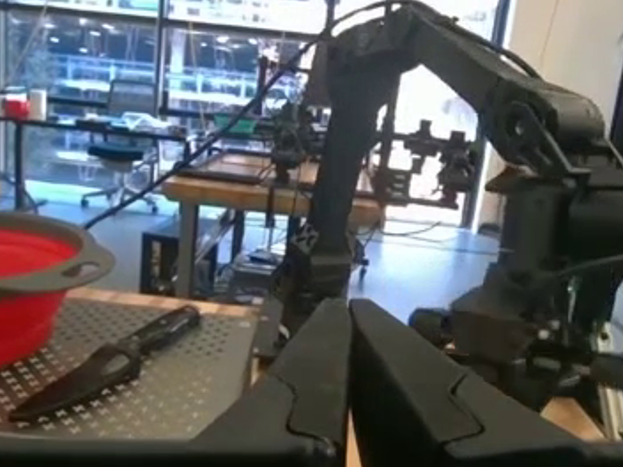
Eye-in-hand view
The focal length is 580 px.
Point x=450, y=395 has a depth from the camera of 68 millimetres.
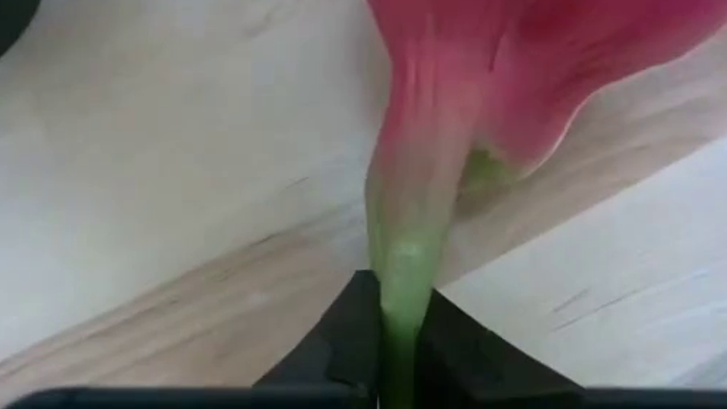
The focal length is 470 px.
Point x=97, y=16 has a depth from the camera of 137 millimetres.
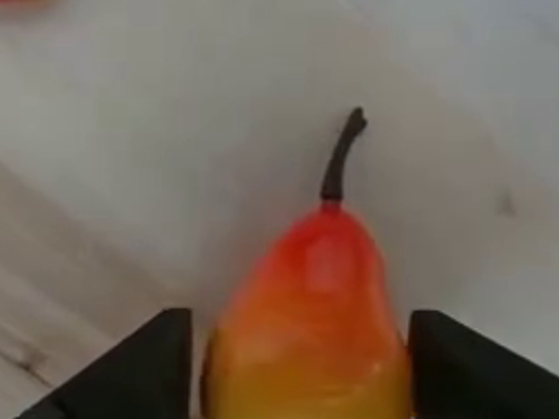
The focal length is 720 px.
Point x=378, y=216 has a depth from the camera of 113 millimetres.
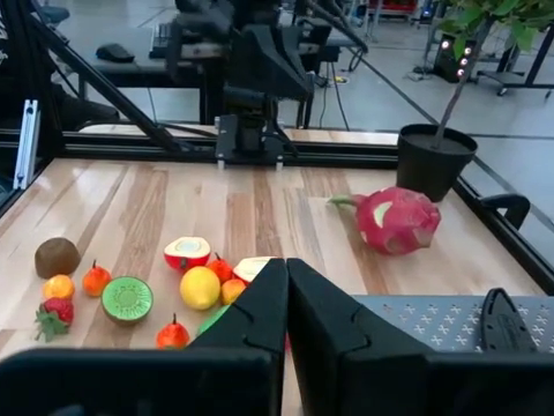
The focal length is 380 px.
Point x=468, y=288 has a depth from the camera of 483 millimetres.
